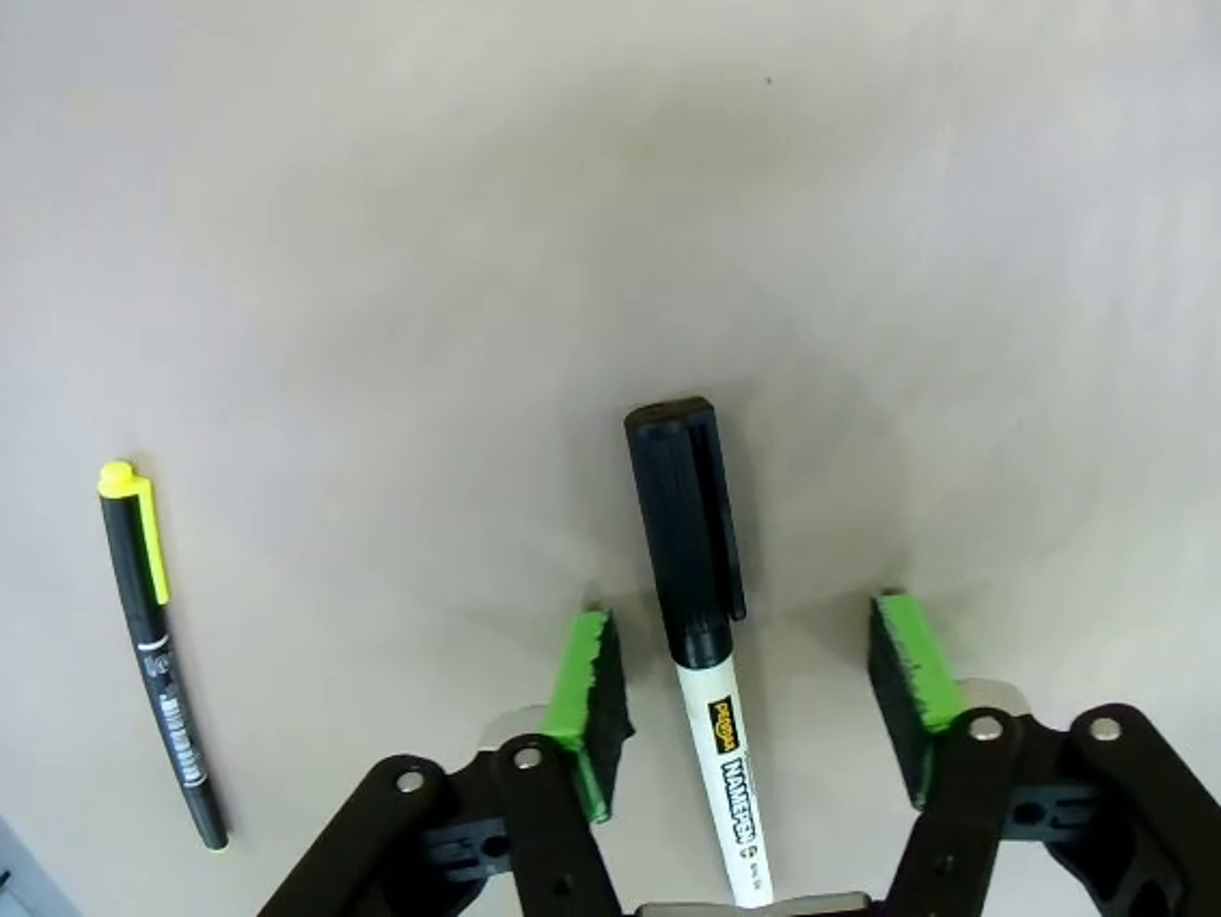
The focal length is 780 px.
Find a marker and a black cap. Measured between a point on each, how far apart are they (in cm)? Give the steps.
Marker: at (126, 495), depth ≈ 14.7 cm
Black cap: at (674, 436), depth ≈ 13.4 cm
Difference across the image ≈ 13.1 cm
Depth difference = 14.7 − 13.4 = 1.3 cm
Total distance = √(difference across the image² + depth difference²) = √(13.1² + 1.3²) = 13.2 cm
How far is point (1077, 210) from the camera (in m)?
0.127
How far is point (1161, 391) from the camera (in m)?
0.138
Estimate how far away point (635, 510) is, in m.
0.150
